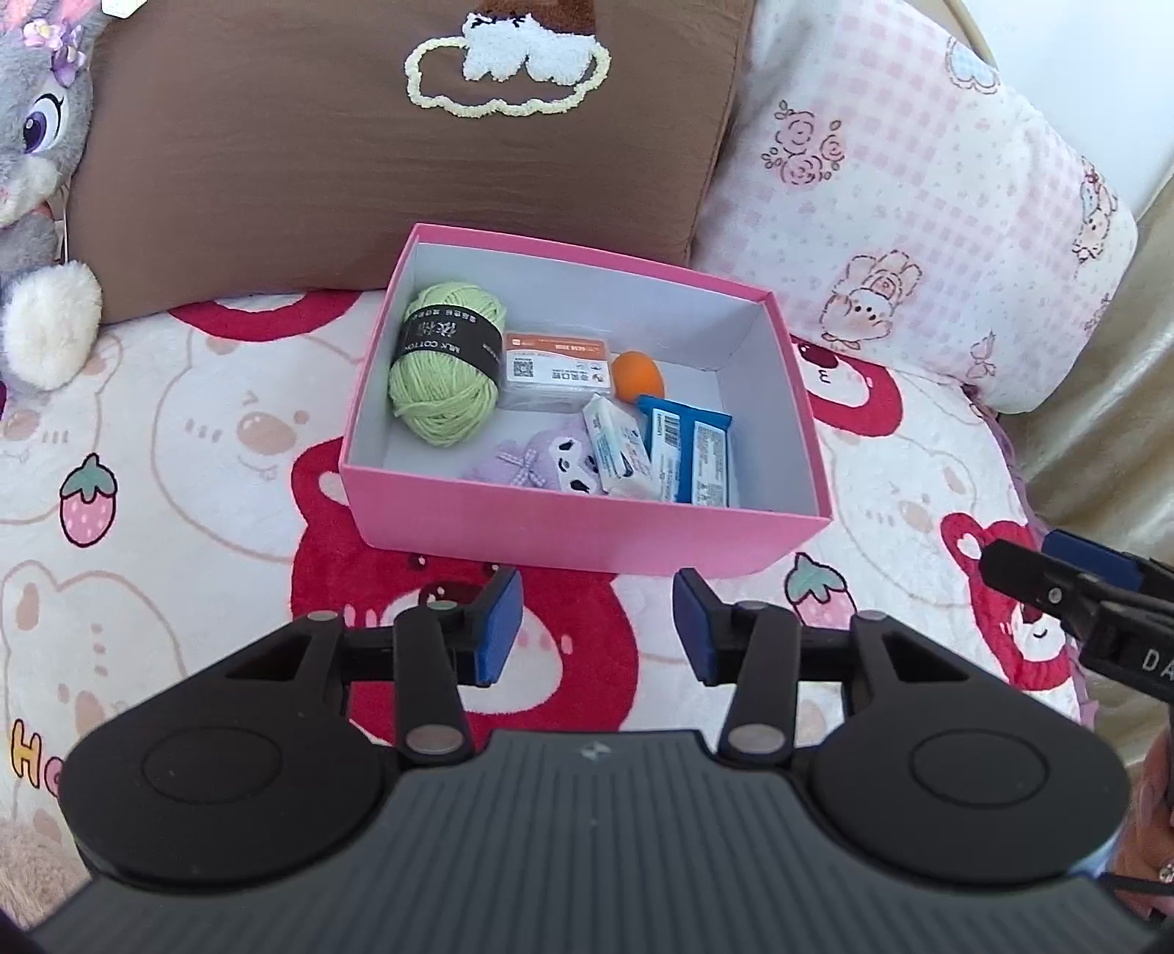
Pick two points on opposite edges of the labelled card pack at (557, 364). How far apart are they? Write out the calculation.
Physical size ≈ 5.9 cm
Edge pixels: (555, 410), (559, 336)
Size in the image = sqrt((559 - 555)^2 + (410 - 336)^2) = 74 px
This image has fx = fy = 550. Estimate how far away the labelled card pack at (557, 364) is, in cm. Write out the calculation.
Depth = focal length * physical size / size in the image = 550 * 5.9 / 74 = 43.9 cm
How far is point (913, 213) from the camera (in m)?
0.43
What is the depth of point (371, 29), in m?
0.30
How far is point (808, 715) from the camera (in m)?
0.33
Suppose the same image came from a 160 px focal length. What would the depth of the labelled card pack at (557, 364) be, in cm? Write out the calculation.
Depth = focal length * physical size / size in the image = 160 * 5.9 / 74 = 12.8 cm
